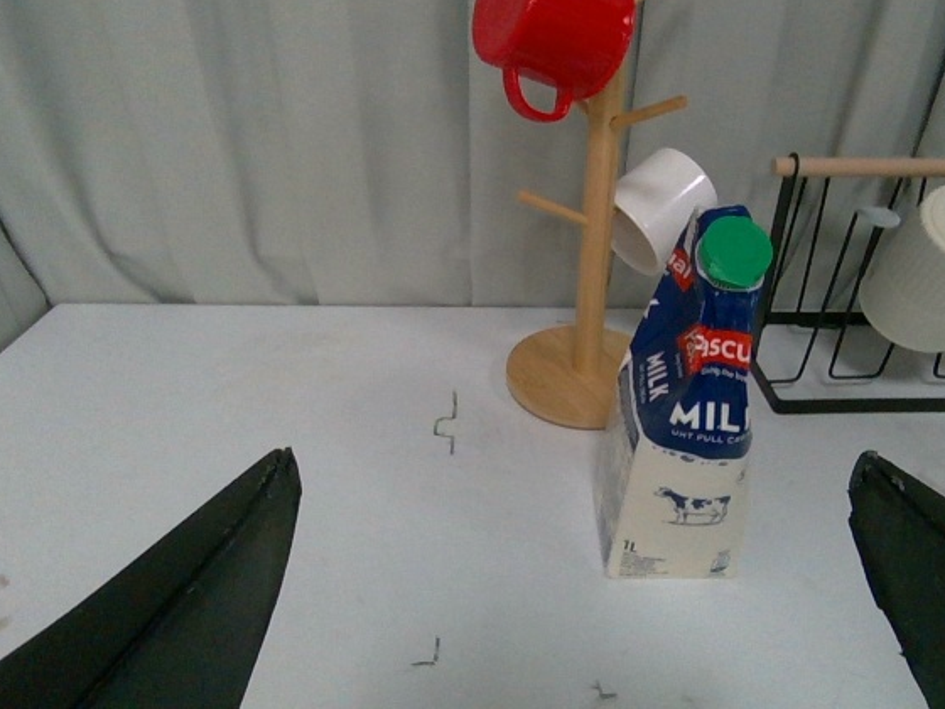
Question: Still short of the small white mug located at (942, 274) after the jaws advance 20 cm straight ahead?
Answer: Yes.

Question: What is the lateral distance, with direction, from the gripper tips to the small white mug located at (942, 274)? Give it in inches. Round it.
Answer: 11 in right.

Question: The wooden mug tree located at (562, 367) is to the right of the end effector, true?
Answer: Yes.

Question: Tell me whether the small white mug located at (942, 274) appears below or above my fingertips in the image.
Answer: Above.

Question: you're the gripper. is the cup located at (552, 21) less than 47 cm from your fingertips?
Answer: Yes.

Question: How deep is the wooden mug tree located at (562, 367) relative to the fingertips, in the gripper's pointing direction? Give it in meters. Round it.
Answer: 0.36 m.

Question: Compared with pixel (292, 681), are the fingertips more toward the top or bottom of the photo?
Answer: Top.

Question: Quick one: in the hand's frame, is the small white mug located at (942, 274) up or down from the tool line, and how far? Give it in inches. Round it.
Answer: 5 in down.

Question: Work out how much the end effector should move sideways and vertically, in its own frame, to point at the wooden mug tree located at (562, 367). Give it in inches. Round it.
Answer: 2 in right, 9 in down.

